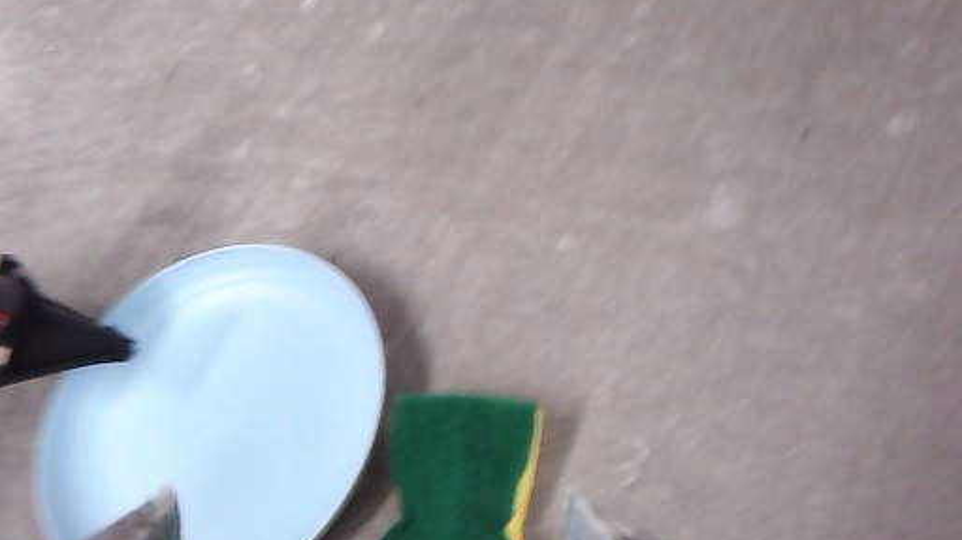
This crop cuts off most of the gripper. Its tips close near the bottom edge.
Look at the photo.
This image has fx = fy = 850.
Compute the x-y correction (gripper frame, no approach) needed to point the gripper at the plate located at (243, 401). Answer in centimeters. Left: 7.0 centimeters, down: 12.0 centimeters
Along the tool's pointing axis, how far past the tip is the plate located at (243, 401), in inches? 12.0 inches
